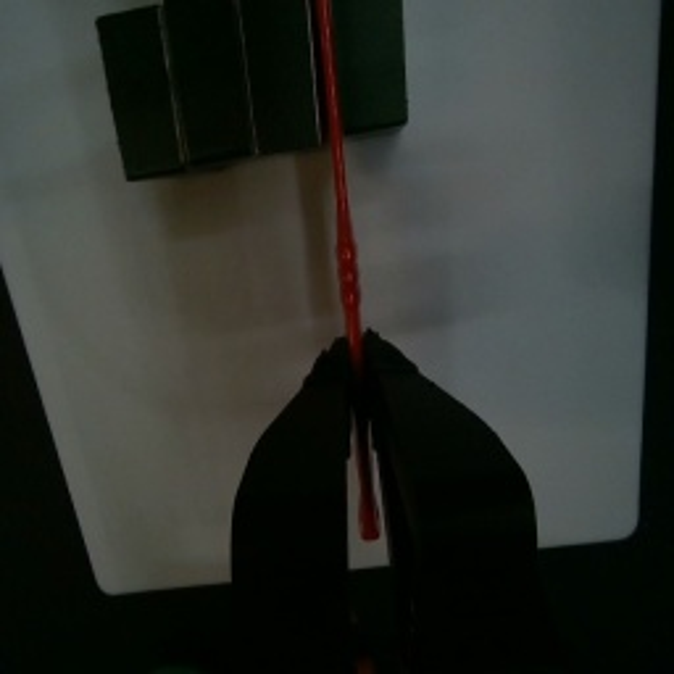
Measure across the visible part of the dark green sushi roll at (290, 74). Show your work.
Actual span ≈ 1.8 cm
Edge pixels: (249, 78), (315, 72)
Span in pixels = √((315 − 249)² + (78 − 72)²) = 66 px
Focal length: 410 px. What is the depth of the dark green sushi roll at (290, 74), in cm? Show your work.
Distance from the camera = focal length × actual span / span in pixels = 410 × 1.8 / 66 = 11.2 cm
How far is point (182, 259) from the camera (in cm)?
17.8
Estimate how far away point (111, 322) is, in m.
0.187
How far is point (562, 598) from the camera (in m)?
0.207
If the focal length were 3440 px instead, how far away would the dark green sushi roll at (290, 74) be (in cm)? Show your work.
Distance from the camera = focal length × actual span / span in pixels = 3440 × 1.8 / 66 = 93.8 cm
